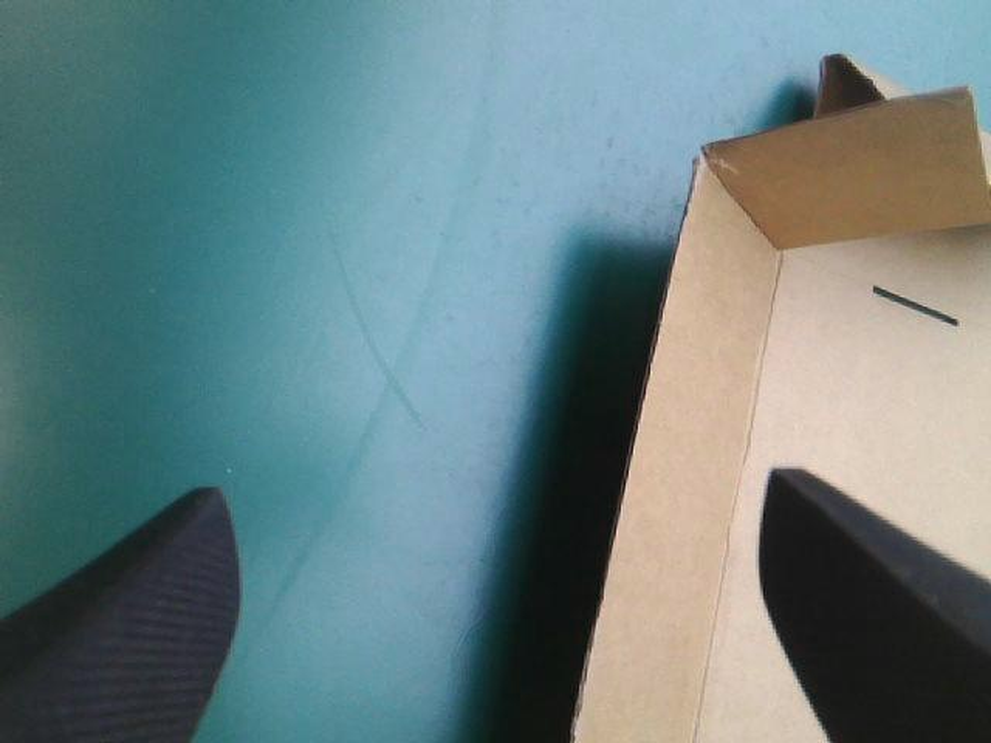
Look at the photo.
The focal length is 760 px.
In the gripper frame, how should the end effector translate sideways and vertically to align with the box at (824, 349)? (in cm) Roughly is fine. Right 16 cm and down 7 cm
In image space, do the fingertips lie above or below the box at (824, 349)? Below
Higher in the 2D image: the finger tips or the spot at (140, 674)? The finger tips
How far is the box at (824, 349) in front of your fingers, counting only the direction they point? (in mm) ~239 mm
